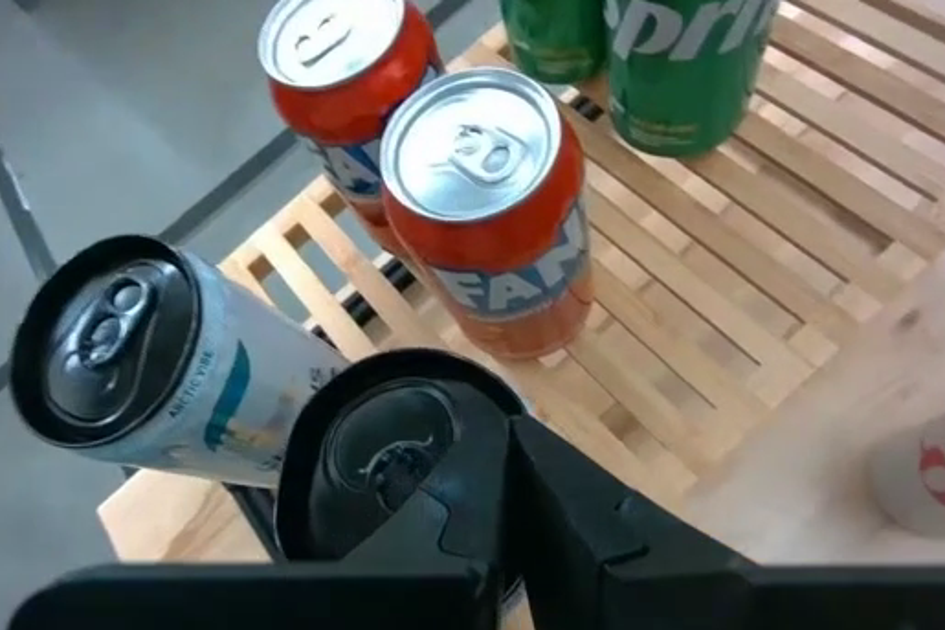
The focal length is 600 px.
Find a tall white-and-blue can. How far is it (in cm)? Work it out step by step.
Location: (136, 375)
Endpoints: (112, 462), (225, 275)
Span in pixels = √((225 − 112)² + (462 − 275)²) = 218 px
Physical span ≈ 5.1 cm
Depth = focal length × physical span ÷ span in pixels = 600 × 5.1 ÷ 218 = 14.0 cm
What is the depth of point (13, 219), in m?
1.929
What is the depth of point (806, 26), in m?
0.302
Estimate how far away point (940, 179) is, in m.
0.257
